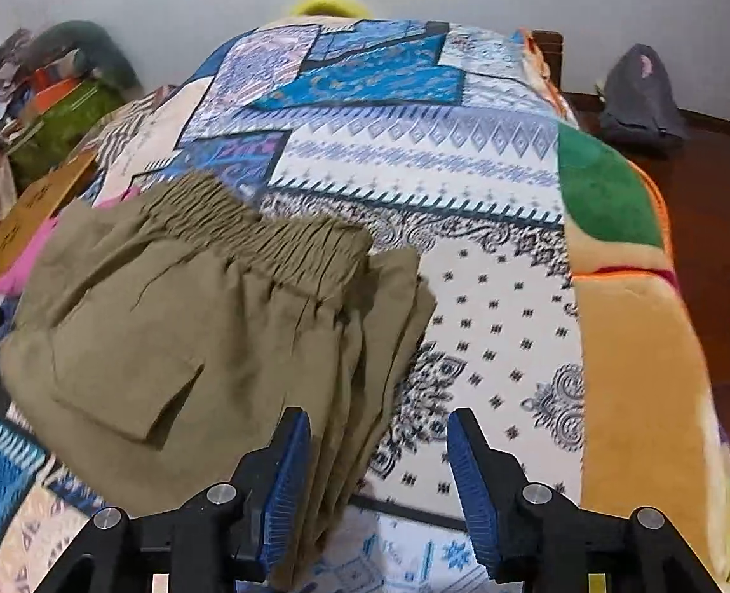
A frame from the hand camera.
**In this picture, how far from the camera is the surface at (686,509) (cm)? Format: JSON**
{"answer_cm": 12.5}

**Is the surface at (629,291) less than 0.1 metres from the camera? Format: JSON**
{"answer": false}

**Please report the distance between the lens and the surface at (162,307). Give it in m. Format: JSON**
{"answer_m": 0.179}

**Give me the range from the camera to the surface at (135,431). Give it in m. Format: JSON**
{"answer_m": 0.131}

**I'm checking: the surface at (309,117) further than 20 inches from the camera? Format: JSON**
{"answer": false}

